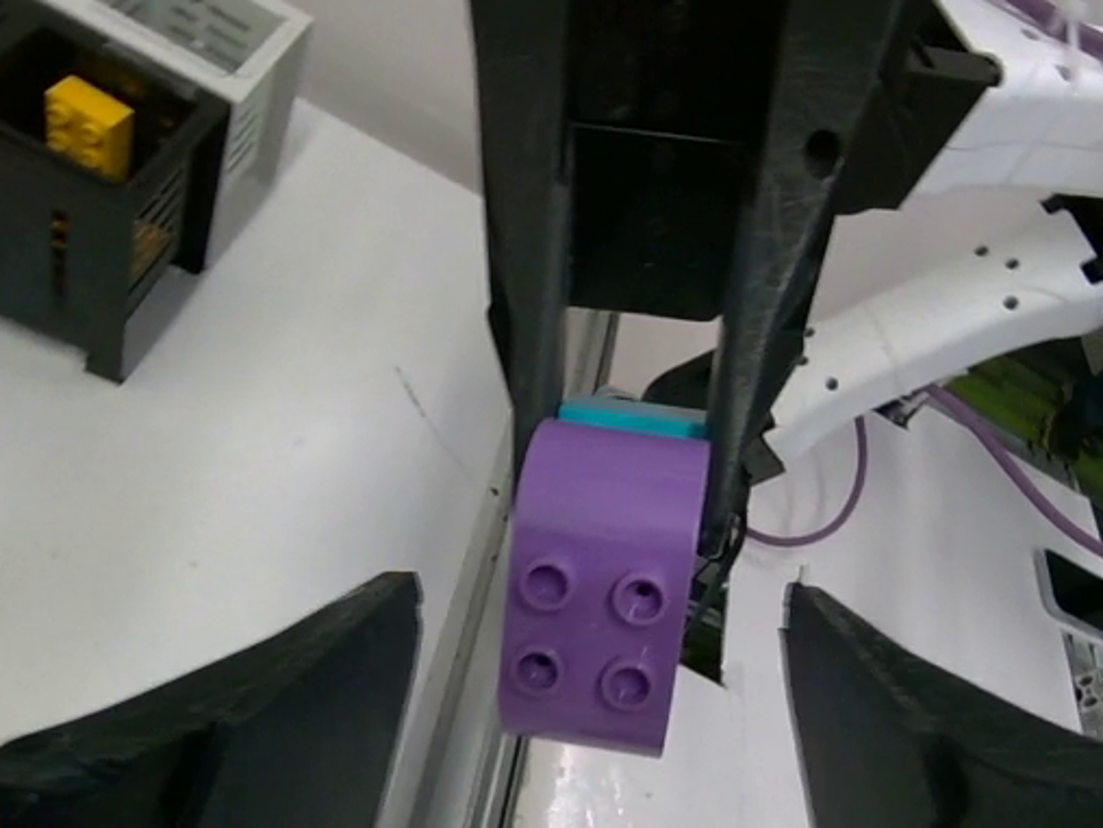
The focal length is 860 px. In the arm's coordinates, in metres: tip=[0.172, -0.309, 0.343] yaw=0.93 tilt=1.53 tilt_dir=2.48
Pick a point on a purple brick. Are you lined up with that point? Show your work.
Purple brick: at (598, 594)
Where the gripper would land if lowered straight down: (595, 598)
Offset right in the image ≈ -0.001 m
Offset up in the image ≈ -0.001 m
Image right, in the arm's axes = (cos(yaw), sin(yaw)) = (cos(0.93), sin(0.93)) = (0.598, 0.802)
Image up, in the arm's axes = (-sin(yaw), cos(yaw)) = (-0.802, 0.598)
Move = offset right · image right + offset up · image up = -0.001 · (0.598, 0.802) + (-0.001) · (-0.802, 0.598) = (0.000, -0.001) m
New position = tip + move = (0.172, -0.309) + (0.000, -0.001) = (0.172, -0.310) m
Length of the move = √(0.000² + (-0.001)²) = 0.001 m
Lined up (within 0.02 m)? 0.001 < 0.02, so yes
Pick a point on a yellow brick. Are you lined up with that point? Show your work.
Yellow brick: at (87, 114)
Where the gripper would land if lowered straight down: (595, 598)
Offset right in the image ≈ -0.190 m
Offset up in the image ≈ 0.325 m
Image right, in the arm's axes = (cos(yaw), sin(yaw)) = (cos(0.93), sin(0.93)) = (0.598, 0.802)
Image up, in the arm's axes = (-sin(yaw), cos(yaw)) = (-0.802, 0.598)
Move = offset right · image right + offset up · image up = -0.190 · (0.598, 0.802) + 0.325 · (-0.802, 0.598) = (-0.374, 0.042) m
New position = tip + move = (0.172, -0.309) + (-0.374, 0.042) = (-0.202, -0.267) m
Length of the move = √((-0.374)² + 0.042²) = 0.376 m
Lined up (within 0.02 m)? 0.376 ≥ 0.02, so no
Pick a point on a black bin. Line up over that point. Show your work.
Black bin: at (44, 235)
Where the gripper would land if lowered straight down: (595, 598)
Offset right in the image ≈ -0.185 m
Offset up in the image ≈ 0.259 m
Image right, in the arm's axes = (cos(yaw), sin(yaw)) = (cos(0.93), sin(0.93)) = (0.598, 0.802)
Image up, in the arm's axes = (-sin(yaw), cos(yaw)) = (-0.802, 0.598)
Move = offset right · image right + offset up · image up = -0.185 · (0.598, 0.802) + 0.259 · (-0.802, 0.598) = (-0.318, 0.007) m
New position = tip + move = (0.172, -0.309) + (-0.318, 0.007) = (-0.146, -0.302) m
Length of the move = √((-0.318)² + 0.007²) = 0.318 m
Lined up to begin with (within 0.02 m)? 0.318 ≥ 0.02, so no
